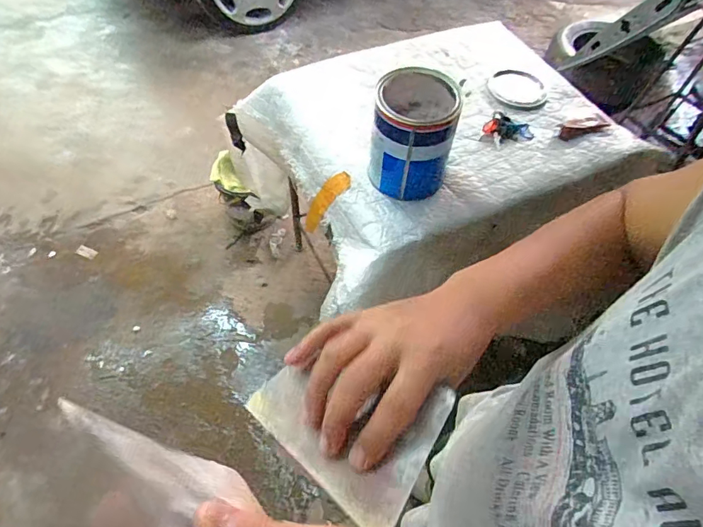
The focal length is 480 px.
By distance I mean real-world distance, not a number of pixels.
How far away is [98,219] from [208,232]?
448 millimetres

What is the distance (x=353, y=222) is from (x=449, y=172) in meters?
0.252

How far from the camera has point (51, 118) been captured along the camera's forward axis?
2.299m

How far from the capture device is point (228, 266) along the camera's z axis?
70.54 inches

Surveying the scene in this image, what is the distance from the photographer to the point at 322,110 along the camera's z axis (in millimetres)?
1207

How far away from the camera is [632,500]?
0.273 meters

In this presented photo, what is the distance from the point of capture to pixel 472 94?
1.232 metres

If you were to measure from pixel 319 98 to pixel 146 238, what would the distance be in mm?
1011

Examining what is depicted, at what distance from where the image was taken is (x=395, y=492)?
0.291 metres

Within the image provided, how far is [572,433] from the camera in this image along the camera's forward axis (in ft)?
1.109

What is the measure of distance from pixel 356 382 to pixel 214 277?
1519 millimetres

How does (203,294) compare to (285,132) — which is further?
(203,294)

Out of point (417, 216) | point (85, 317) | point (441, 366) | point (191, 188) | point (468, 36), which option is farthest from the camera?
point (191, 188)

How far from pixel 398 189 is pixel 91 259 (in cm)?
136.5

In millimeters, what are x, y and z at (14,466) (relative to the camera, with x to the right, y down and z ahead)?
(-971, 586, 1382)

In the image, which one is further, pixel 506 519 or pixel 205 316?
pixel 205 316

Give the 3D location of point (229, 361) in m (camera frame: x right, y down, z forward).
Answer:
(-0.405, 0.325, 1.591)

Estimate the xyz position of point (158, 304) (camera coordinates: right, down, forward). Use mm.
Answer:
(-677, 142, 1678)

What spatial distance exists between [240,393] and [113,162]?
3.949ft

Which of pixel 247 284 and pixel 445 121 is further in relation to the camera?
pixel 247 284

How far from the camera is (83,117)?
2.177 m

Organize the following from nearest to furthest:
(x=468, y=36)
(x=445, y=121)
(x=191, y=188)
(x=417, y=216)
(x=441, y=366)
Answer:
(x=441, y=366), (x=445, y=121), (x=417, y=216), (x=468, y=36), (x=191, y=188)

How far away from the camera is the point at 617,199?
0.463 m
